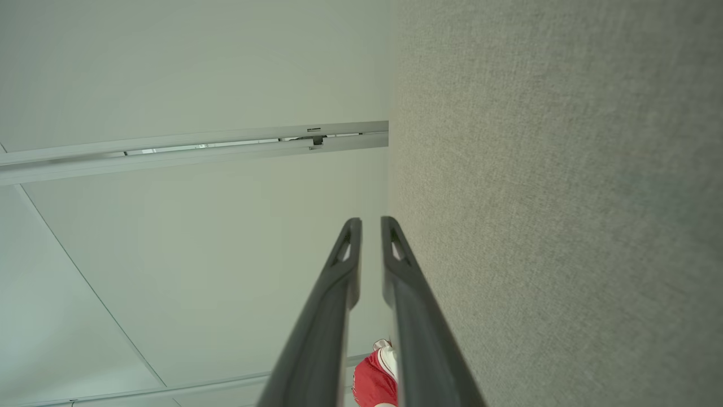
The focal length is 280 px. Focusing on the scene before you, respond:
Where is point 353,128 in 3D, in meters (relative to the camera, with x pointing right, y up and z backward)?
(-0.020, 0.202, -0.759)

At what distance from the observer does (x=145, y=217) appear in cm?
79.0

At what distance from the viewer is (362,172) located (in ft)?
2.681

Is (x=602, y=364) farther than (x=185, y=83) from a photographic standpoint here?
No

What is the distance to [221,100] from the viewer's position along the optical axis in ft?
2.250

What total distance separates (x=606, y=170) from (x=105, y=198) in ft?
3.392

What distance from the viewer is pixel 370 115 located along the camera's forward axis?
2.459 ft

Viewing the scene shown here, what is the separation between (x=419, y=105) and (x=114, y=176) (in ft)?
2.736

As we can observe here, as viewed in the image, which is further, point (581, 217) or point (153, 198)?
point (153, 198)

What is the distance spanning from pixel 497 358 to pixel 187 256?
934 mm

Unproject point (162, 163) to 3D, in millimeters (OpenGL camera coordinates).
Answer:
(-522, 105, -720)

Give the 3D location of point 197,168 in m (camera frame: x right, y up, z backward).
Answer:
(-0.443, 0.094, -0.750)

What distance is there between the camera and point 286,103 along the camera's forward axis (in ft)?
2.321

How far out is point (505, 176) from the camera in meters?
0.176

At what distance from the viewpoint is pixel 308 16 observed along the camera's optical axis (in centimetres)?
62.1

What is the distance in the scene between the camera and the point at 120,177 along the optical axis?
727 mm

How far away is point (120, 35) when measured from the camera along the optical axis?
1.918 ft

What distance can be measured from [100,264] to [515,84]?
3.886ft

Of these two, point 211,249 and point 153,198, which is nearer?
point 153,198

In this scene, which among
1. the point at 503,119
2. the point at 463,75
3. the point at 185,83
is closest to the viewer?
the point at 503,119

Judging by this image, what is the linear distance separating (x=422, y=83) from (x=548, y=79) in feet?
0.597

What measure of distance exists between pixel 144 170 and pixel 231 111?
29.2 centimetres

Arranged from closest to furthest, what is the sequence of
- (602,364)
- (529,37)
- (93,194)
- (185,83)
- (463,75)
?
(602,364), (529,37), (463,75), (185,83), (93,194)
